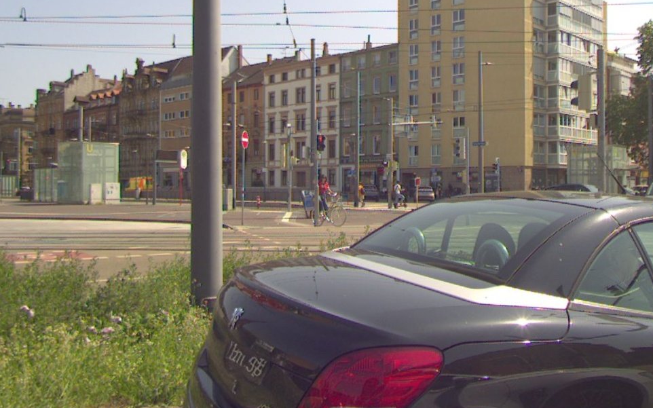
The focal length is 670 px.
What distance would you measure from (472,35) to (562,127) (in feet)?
42.4

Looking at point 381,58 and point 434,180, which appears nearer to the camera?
point 434,180

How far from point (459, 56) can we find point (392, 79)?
9122mm

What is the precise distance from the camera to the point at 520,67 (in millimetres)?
64076

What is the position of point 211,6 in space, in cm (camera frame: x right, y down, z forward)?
(-104, -172, 600)

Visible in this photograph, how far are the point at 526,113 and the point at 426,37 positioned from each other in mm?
14140

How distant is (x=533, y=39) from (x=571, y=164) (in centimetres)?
2179

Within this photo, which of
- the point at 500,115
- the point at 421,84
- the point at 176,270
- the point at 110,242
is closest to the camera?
the point at 176,270

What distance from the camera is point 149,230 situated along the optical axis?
767 inches

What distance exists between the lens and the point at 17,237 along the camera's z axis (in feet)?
56.7

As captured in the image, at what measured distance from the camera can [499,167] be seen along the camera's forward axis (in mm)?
66016

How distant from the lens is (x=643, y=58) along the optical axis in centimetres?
6431

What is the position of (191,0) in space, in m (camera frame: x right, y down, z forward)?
(-1.20, -1.75, 5.90)

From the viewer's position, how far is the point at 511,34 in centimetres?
6453

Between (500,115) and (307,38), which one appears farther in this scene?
(500,115)

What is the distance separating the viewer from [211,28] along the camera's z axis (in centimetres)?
601

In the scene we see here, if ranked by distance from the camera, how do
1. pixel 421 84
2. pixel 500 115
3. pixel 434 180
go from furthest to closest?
pixel 421 84, pixel 500 115, pixel 434 180

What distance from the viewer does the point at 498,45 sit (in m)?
65.6

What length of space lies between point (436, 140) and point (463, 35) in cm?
1089

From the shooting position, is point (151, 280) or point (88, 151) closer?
point (151, 280)

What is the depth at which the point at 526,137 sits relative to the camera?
213 ft

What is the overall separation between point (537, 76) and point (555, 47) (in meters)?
3.44

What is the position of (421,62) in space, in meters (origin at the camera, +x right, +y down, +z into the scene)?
(10.44, -14.86, 72.19)
